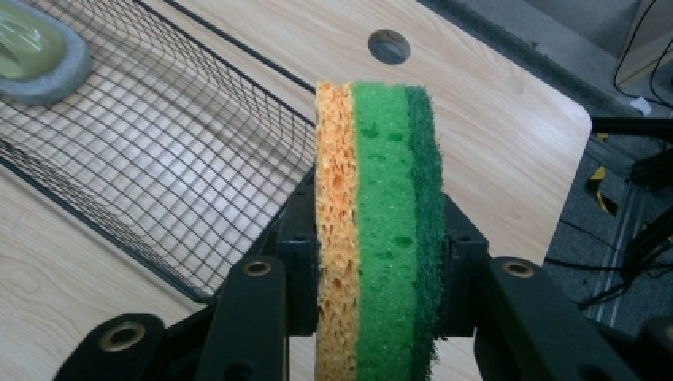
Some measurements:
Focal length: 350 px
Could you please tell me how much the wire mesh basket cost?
Sorry, the photo can't show its price.
camera to the sponge at (381, 221) distance pls
Tell me briefly.
About 73 mm from the camera.
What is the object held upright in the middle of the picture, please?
A layered sponge
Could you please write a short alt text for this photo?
A black gripper holds a layered orange and green sponge above a light wooden table with a wire mesh basket.
